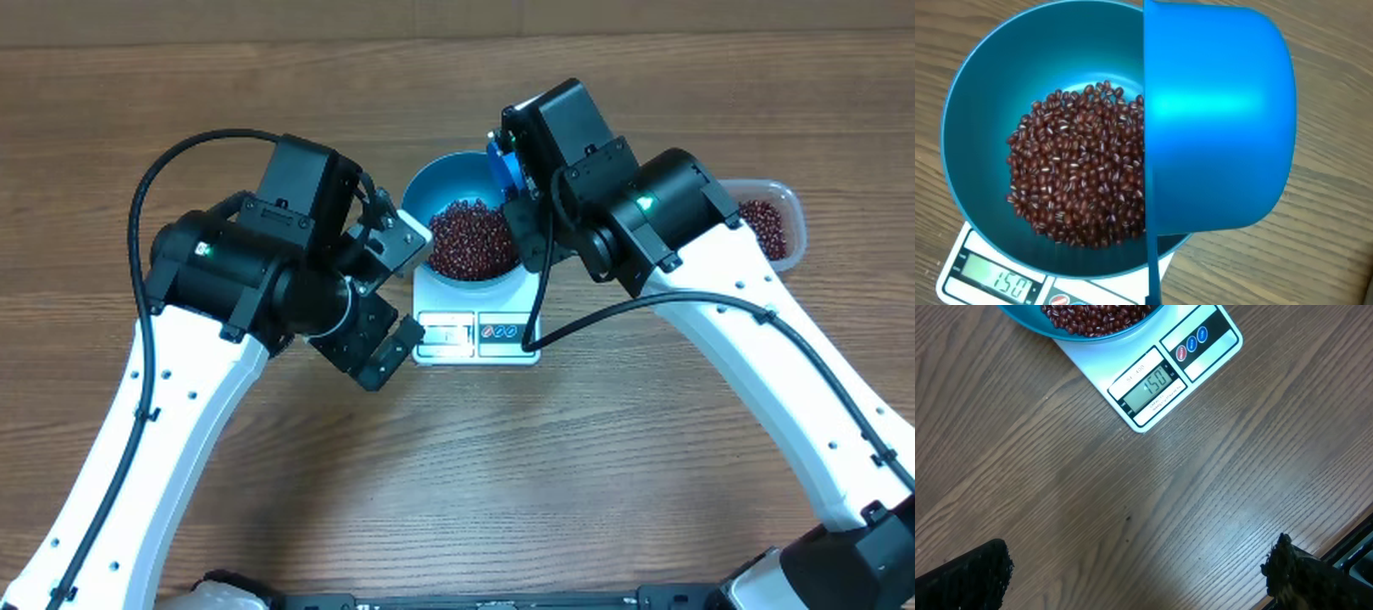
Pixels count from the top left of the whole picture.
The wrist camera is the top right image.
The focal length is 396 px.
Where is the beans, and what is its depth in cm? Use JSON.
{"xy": [1075, 160], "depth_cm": 26.6}
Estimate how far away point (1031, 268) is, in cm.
21.9
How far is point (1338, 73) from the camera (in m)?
0.359
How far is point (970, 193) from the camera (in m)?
0.234
